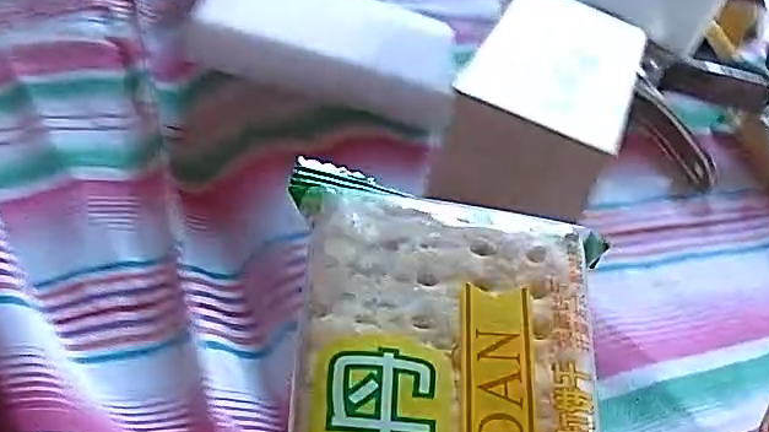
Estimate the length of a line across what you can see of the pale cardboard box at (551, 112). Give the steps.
Real size ≈ 5.2 cm
Edges: (457, 83), (622, 134)
Size in the image = √((622 - 457)² + (134 - 83)²) = 173 px
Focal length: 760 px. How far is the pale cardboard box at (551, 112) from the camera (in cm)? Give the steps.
Depth = focal length × real size / size in the image = 760 × 5.2 / 173 = 22.8 cm
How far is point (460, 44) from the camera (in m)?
0.323
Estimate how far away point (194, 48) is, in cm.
24.5
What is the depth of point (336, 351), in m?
0.118
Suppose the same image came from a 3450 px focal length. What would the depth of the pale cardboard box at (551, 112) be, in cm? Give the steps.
Depth = focal length × real size / size in the image = 3450 × 5.2 / 173 = 103.7 cm
